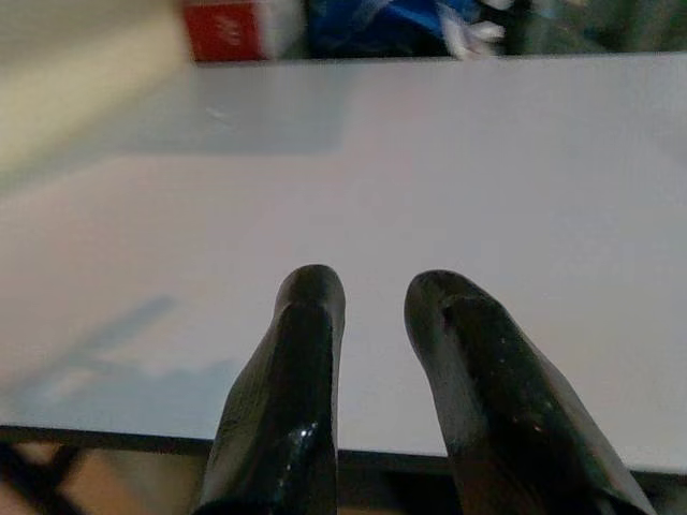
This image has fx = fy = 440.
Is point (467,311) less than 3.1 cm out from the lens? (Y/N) N.
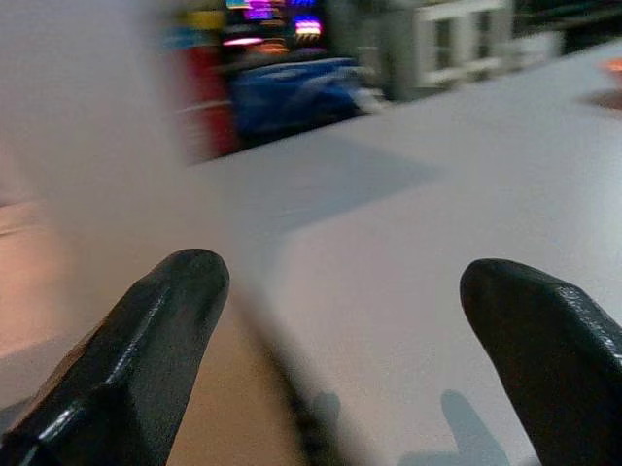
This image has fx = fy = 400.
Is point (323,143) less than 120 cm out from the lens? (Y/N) Y.
